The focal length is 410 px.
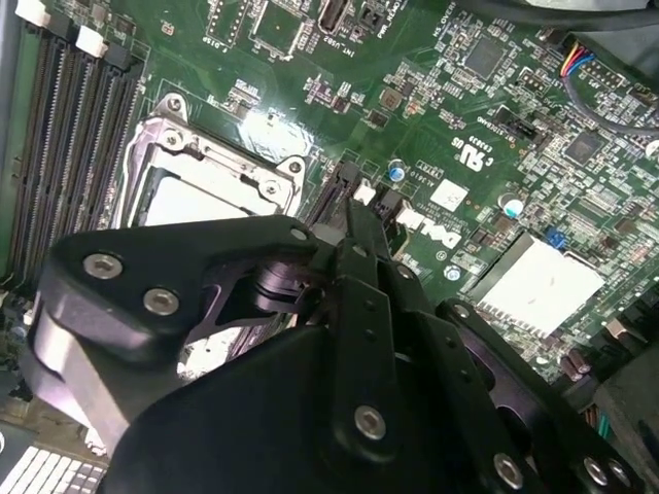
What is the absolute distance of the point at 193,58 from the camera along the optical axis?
159 millimetres

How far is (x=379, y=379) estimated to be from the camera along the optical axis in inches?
2.91

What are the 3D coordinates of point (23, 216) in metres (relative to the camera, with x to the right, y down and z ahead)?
(-0.148, -0.013, 0.196)

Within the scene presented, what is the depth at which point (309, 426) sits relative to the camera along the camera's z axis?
0.214 feet

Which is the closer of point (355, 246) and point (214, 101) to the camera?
point (355, 246)

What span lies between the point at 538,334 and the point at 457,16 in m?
0.164

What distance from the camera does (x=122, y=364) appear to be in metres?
0.067

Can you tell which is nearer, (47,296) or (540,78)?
(47,296)

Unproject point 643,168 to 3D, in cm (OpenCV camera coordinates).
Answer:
(13.5, -3.2, 17.3)

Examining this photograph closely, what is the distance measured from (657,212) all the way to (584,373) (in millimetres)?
92

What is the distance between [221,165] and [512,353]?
132 millimetres

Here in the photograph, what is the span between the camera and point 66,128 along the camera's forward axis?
173 mm

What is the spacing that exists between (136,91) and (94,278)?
0.125m

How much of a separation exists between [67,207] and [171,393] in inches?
6.67

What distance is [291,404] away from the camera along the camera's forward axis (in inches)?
2.67

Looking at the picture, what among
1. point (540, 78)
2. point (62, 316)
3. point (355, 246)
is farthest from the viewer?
point (540, 78)

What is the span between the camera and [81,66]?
0.158m

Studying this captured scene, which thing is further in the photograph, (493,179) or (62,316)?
(493,179)

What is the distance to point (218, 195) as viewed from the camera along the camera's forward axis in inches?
7.14

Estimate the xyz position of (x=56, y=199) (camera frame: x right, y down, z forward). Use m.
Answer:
(-0.129, -0.021, 0.192)

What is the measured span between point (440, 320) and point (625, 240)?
14.2cm

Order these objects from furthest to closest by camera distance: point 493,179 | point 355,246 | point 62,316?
point 493,179 → point 355,246 → point 62,316

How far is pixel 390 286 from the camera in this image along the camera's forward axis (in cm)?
12.3
